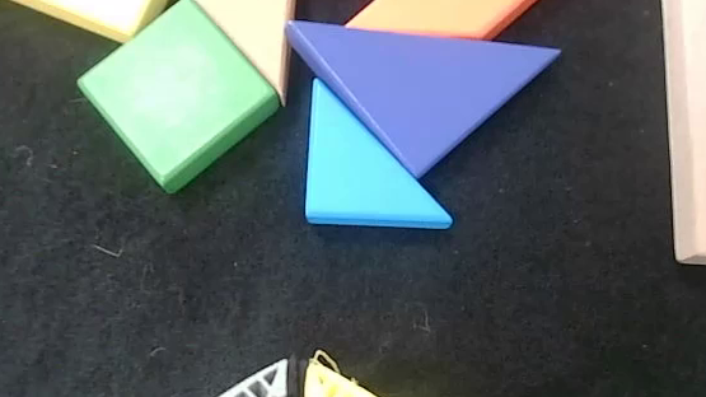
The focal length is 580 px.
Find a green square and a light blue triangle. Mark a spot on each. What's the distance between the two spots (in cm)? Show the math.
Green square: pixel (179, 89), depth ≈ 14.5 cm
Light blue triangle: pixel (364, 176), depth ≈ 14.0 cm
Gap in the image plane ≈ 5.1 cm
Depth gap = 14.5 − 14.0 = 0.5 cm
Total distance = √(gap in the image plane² + depth gap²) = √(5.1² + 0.5²) = 5.1 cm
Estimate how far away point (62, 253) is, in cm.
14.5
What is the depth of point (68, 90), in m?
0.151
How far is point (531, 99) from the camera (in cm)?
14.5
